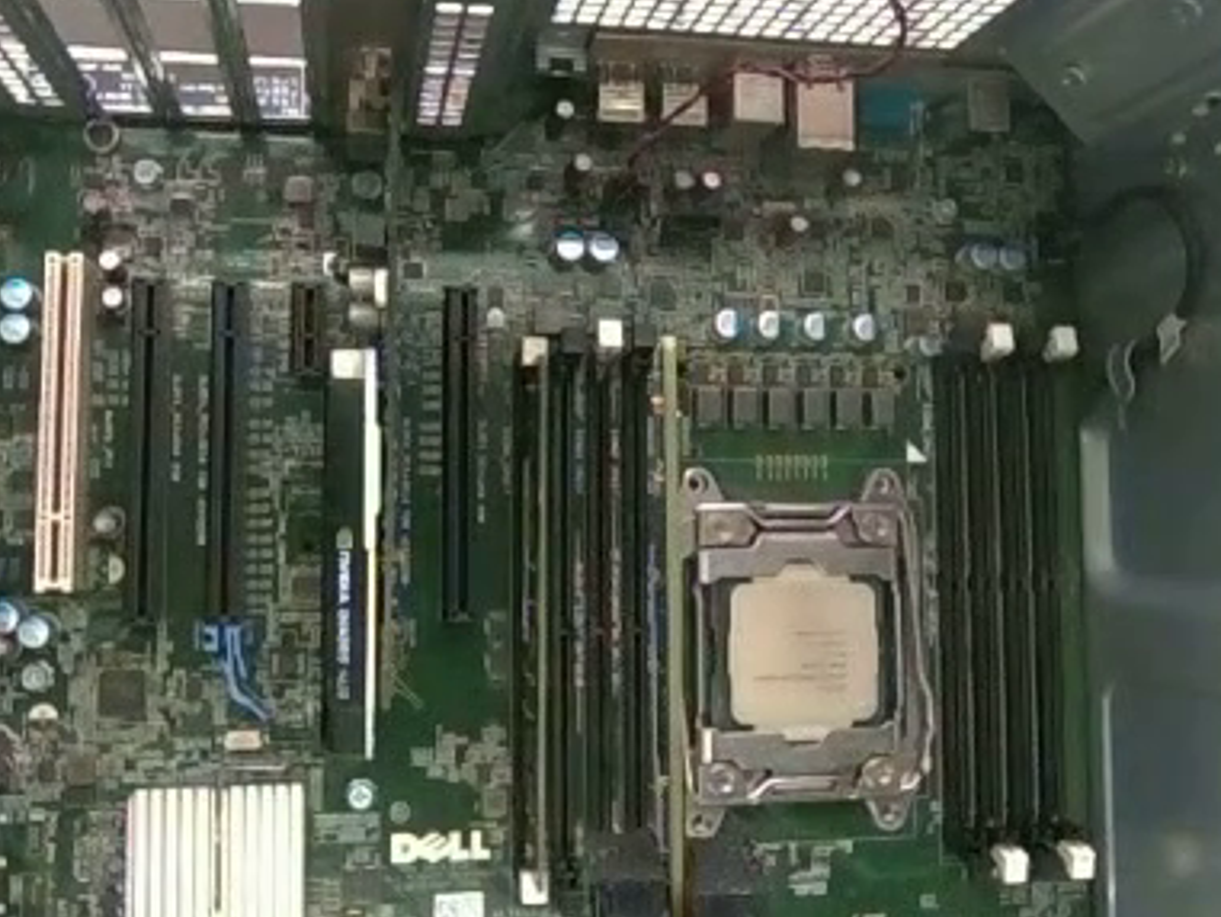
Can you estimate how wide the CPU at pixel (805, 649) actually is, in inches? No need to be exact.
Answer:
The CPU at pixel (805, 649): about 2 in.
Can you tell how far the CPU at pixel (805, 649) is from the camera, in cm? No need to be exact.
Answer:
The depth is 35 cm.
